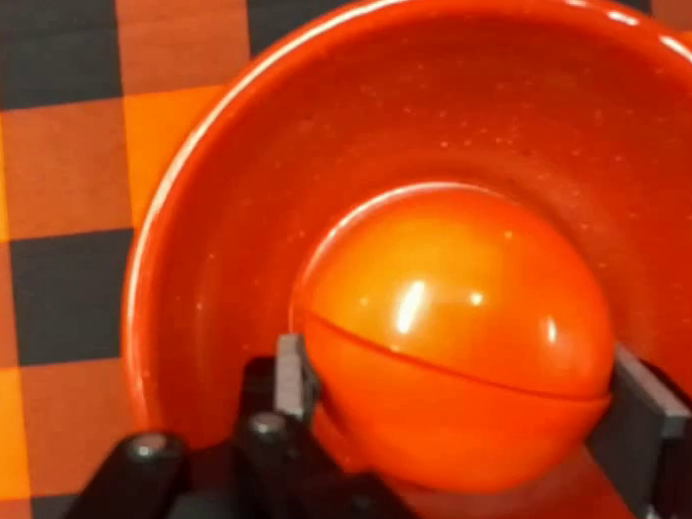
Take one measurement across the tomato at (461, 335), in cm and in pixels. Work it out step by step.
Real size ≈ 6.0 cm
Edges: (328, 398), (592, 274)
Size in the image = √((592 − 328)² + (398 − 274)²) = 292 px
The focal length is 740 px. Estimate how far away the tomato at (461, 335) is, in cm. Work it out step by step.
Depth = focal length × real size / size in the image = 740 × 6.0 / 292 = 15.2 cm
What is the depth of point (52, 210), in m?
0.233
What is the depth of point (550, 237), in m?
0.153
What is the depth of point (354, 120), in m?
0.197
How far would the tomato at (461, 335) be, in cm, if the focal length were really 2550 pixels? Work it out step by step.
Depth = focal length × real size / size in the image = 2550 × 6.0 / 292 = 52.4 cm
